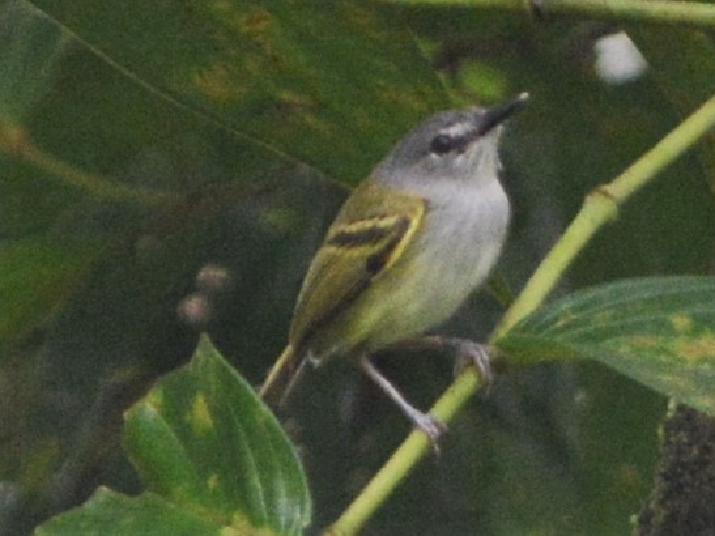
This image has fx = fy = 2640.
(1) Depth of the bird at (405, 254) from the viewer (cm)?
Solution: 60.2
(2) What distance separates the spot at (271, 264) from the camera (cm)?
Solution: 56.7
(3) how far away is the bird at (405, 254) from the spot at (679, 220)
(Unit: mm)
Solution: 74
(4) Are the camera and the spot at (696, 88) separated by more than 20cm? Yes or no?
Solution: yes
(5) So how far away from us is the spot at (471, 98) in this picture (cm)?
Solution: 57.8
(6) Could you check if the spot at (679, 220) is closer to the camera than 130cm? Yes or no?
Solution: yes
